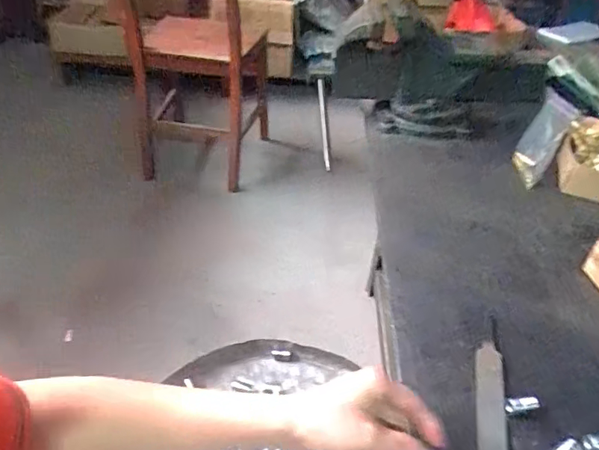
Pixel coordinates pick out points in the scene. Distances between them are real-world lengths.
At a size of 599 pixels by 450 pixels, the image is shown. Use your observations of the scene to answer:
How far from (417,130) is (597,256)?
1.294 ft

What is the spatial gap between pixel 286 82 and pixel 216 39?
0.582 m

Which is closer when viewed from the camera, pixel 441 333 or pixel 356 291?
pixel 441 333

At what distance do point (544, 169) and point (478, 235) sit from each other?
7.87 inches

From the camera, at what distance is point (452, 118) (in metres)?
0.878

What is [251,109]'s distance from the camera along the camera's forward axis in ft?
6.646

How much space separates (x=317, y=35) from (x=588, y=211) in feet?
5.614

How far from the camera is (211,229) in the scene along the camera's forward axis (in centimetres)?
149.2

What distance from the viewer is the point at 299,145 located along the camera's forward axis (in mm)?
2204

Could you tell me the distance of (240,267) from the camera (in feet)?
4.793

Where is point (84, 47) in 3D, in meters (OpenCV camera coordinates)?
(-0.991, -0.818, 2.229)

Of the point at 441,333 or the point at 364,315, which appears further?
the point at 364,315

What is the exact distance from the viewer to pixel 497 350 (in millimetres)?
517

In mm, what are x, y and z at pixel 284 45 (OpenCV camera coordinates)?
(-67, -827, 2225)

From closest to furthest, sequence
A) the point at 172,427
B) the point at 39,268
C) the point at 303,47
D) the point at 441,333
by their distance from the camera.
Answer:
the point at 172,427 < the point at 441,333 < the point at 39,268 < the point at 303,47

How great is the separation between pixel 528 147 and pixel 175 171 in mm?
1069

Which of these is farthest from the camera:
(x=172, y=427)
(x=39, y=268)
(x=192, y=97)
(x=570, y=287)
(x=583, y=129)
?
(x=192, y=97)

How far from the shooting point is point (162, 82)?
197.8 cm

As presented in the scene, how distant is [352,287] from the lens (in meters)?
1.391

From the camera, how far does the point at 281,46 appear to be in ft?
7.241

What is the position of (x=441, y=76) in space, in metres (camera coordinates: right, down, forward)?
(0.254, -0.266, 0.866)

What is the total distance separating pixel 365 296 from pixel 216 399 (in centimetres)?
103.5
